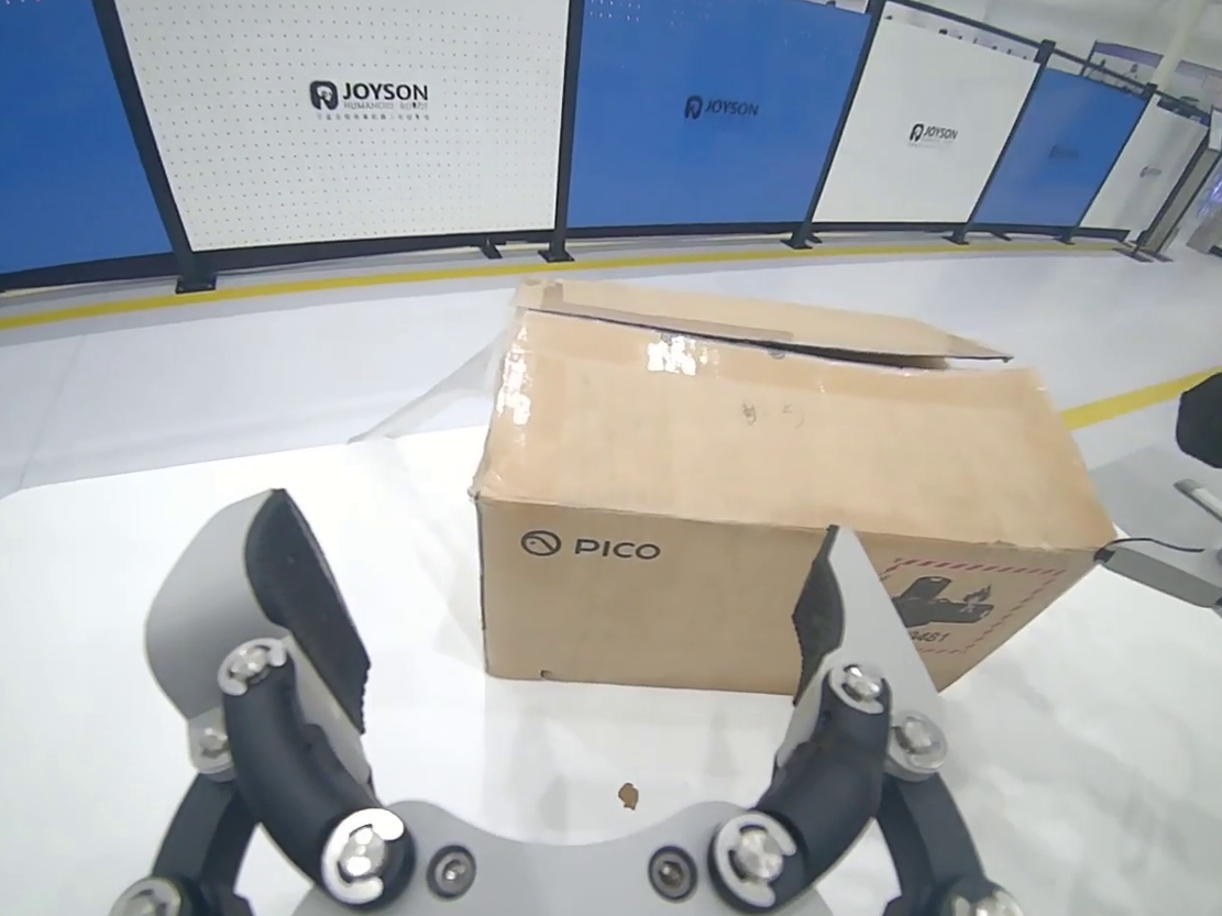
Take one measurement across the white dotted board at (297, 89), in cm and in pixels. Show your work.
True size ≈ 143.8 cm
Edge pixels: (141, 89), (561, 89)
Apparent size = 561 − 141 = 420 px
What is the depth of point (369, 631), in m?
0.359
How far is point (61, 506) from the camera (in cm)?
40.7
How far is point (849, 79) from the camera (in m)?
2.378
